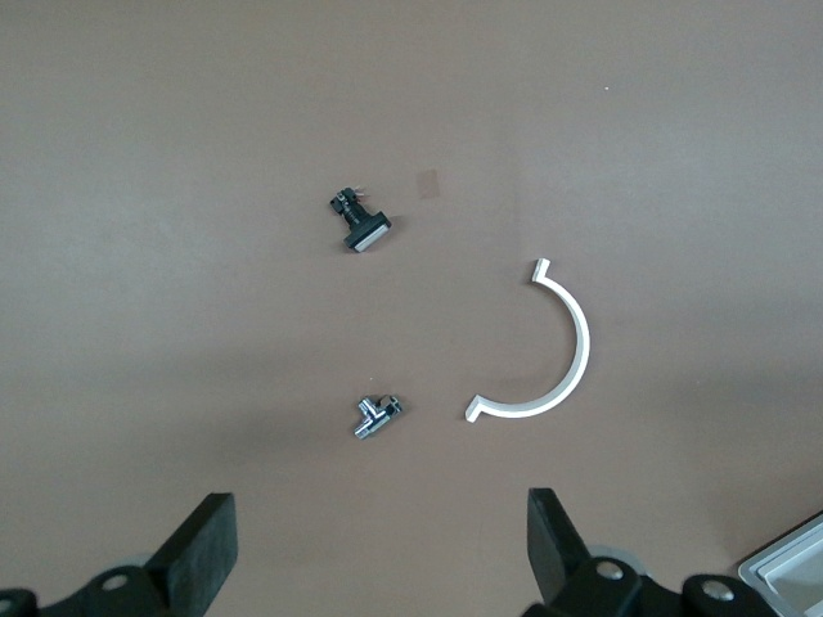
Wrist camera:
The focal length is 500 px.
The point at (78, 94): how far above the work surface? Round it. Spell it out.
Zero centimetres.
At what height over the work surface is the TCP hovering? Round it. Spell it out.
Thirty-nine centimetres.
